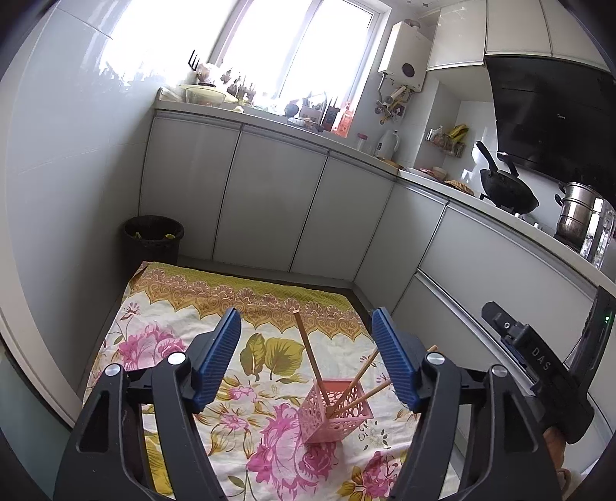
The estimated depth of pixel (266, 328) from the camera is 506 millimetres.
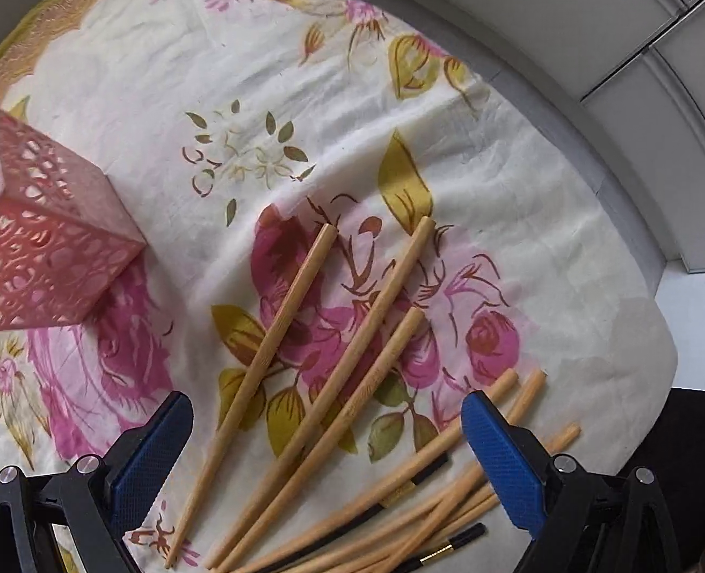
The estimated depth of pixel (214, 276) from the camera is 148 millimetres.
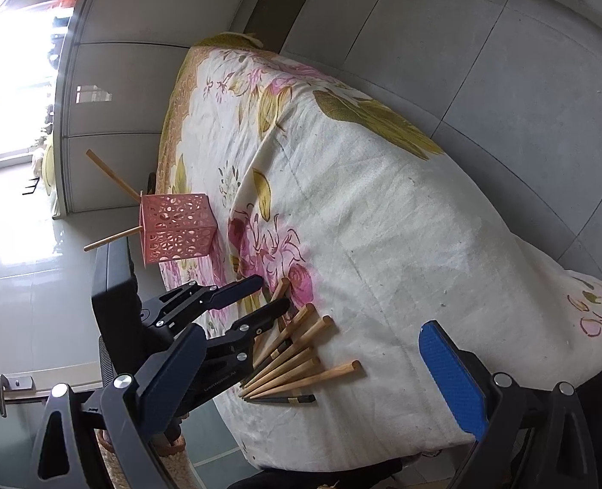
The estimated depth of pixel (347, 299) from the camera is 170 millimetres.
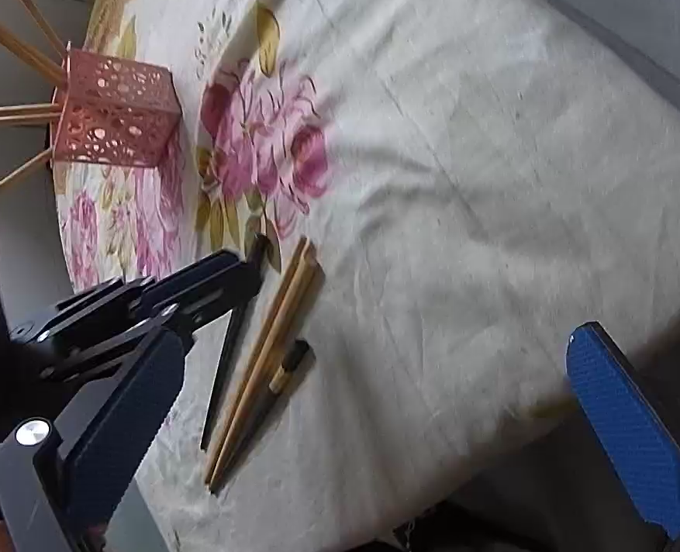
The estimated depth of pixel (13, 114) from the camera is 352 millimetres.
